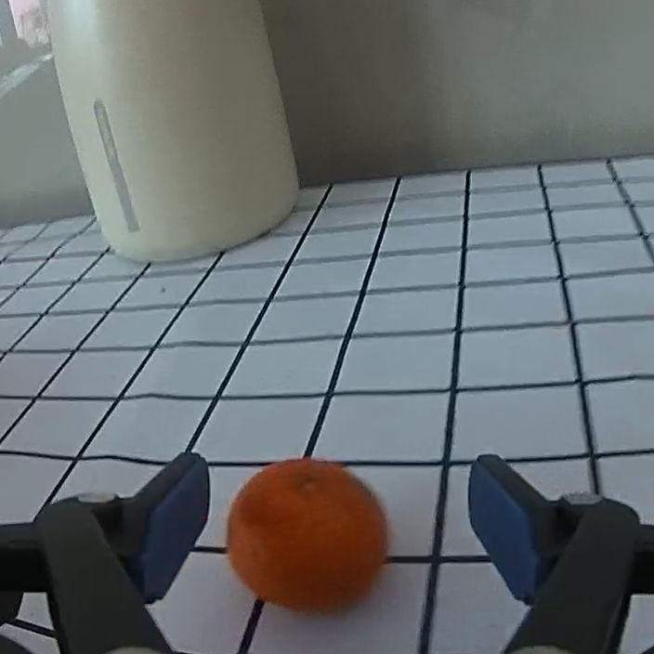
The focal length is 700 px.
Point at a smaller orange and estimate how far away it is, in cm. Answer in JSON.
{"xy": [307, 531], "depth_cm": 15.6}
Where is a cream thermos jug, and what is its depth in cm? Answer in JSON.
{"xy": [163, 58], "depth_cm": 34.8}
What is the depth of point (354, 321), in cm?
30.6
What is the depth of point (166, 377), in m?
0.293
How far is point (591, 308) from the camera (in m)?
0.279
